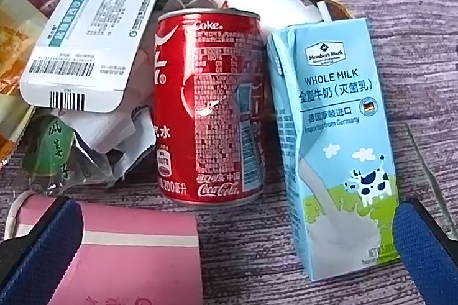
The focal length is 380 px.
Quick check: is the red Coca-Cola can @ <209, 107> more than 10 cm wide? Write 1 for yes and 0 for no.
0

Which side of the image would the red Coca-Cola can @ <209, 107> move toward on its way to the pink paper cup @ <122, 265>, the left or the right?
left

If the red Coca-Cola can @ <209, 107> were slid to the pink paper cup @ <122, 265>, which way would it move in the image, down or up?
down

